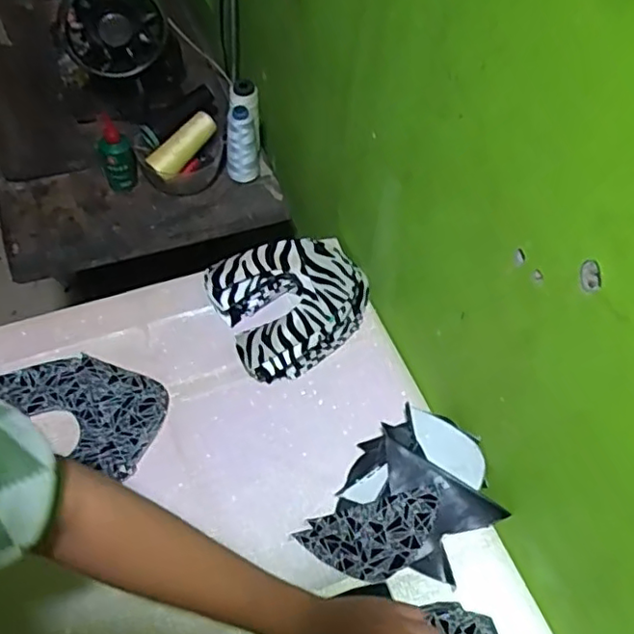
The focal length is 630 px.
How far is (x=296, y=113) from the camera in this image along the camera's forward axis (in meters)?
1.164

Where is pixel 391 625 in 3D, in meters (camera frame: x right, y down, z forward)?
(0.058, 0.238, 0.479)

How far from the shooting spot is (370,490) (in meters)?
0.667

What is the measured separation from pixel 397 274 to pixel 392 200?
0.100 m

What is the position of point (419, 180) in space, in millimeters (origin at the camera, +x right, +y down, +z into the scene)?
(101, -134, 625)

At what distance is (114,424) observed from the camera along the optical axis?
2.290ft

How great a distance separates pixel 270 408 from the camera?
29.76 inches

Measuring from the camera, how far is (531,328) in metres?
0.524

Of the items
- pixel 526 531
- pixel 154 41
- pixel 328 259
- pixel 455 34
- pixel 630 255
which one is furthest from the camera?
pixel 154 41

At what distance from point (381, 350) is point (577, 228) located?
0.373 metres

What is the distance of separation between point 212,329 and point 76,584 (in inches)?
12.70

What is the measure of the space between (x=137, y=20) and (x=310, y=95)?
33.6cm

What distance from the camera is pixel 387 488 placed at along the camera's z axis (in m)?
0.660

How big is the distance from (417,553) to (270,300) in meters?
0.359

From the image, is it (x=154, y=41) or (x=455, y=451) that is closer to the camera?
(x=455, y=451)

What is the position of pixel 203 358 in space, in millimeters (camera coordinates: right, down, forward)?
(-139, 52, 774)

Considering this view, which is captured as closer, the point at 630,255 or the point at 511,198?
the point at 630,255

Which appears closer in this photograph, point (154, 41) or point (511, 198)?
point (511, 198)

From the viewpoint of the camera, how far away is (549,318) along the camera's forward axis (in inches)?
19.40

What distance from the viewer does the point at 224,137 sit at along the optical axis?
37.50 inches

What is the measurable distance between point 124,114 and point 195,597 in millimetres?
827

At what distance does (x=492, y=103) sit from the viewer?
0.500 m

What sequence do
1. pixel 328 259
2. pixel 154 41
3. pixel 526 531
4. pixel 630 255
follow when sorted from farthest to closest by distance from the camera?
pixel 154 41 > pixel 328 259 > pixel 526 531 > pixel 630 255
